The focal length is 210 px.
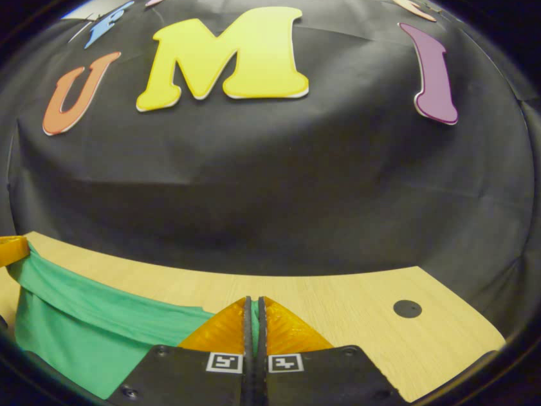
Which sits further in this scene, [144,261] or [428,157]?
[144,261]

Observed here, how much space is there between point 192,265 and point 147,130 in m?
0.33

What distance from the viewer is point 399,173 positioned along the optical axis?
335 millimetres

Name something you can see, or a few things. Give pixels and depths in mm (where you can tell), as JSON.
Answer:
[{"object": "wall", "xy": [263, 183], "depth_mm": 353}, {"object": "desk", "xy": [359, 318], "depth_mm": 241}, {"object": "shirt", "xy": [96, 337]}]

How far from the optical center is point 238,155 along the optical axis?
1.106 feet

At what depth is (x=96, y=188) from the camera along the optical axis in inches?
13.62

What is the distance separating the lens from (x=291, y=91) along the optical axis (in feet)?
1.00

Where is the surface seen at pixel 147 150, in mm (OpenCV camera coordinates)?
(-235, -117, 335)

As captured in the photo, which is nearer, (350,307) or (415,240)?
(350,307)

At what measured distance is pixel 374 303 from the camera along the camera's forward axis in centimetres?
27.4

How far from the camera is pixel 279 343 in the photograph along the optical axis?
0.253ft

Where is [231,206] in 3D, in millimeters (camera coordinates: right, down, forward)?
(-69, 6, 365)

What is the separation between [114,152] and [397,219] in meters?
0.61

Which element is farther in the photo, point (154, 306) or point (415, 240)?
point (415, 240)

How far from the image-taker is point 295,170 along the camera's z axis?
1.131 ft

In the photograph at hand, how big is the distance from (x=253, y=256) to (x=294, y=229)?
0.343 feet

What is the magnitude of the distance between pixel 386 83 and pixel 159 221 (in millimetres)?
542

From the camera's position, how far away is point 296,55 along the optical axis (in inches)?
11.19
